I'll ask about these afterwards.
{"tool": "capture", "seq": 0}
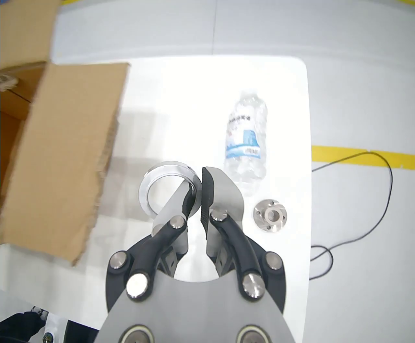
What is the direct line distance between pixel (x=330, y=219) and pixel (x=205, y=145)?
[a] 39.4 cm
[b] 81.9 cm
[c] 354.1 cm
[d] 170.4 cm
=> b
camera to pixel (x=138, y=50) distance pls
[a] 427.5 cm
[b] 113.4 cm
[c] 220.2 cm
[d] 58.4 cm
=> b
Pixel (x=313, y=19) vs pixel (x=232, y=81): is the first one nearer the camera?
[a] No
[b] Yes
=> a
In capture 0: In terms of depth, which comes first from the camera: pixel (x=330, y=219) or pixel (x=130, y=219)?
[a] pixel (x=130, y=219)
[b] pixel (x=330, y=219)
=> a
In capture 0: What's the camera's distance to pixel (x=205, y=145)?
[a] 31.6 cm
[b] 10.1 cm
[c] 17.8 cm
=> a
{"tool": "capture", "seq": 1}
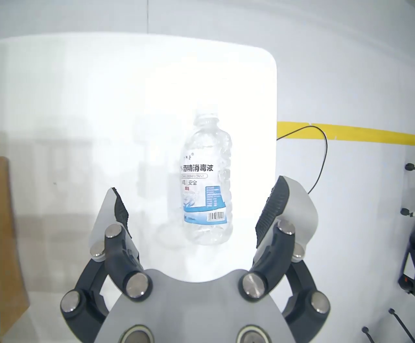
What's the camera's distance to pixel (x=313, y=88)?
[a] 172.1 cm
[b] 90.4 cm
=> b
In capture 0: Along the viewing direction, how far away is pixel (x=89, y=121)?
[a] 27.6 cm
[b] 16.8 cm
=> b
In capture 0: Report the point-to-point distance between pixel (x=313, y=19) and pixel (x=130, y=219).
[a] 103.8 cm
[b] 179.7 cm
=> b
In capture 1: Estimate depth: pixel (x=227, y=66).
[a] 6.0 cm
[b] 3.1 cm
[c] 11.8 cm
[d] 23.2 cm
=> d
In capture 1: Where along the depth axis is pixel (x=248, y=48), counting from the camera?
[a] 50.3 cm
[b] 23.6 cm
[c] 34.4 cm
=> b
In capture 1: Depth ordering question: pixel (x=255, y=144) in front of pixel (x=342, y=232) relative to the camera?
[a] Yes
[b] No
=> a
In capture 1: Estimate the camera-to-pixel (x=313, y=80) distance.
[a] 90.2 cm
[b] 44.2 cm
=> a
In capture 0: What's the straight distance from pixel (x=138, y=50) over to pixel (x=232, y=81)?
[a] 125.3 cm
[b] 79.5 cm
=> a
